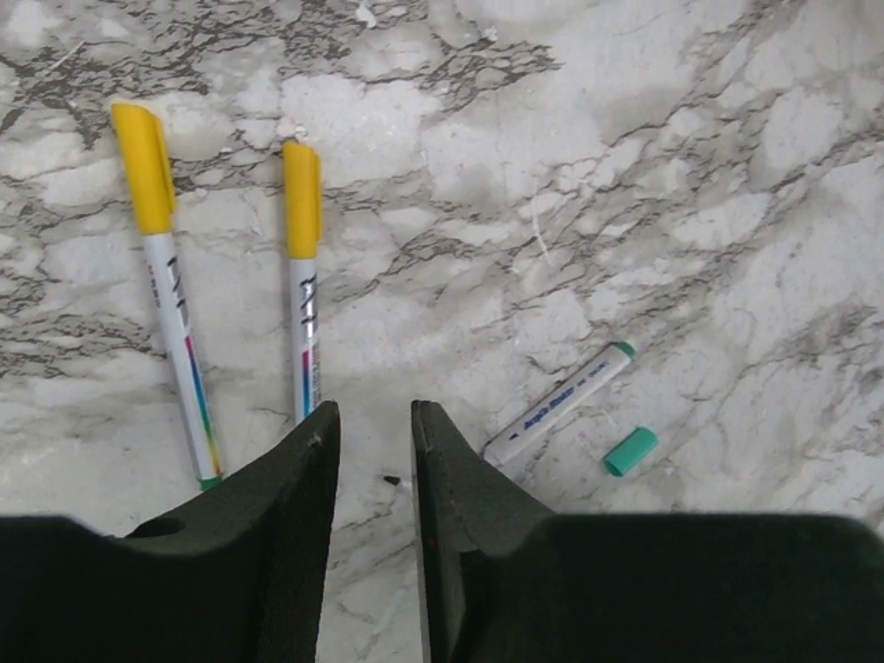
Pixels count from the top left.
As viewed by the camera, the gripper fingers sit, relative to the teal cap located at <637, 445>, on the left.
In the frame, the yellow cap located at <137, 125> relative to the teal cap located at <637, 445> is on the left.
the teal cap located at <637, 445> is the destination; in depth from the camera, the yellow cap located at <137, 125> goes farther
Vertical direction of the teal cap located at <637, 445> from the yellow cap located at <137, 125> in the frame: down
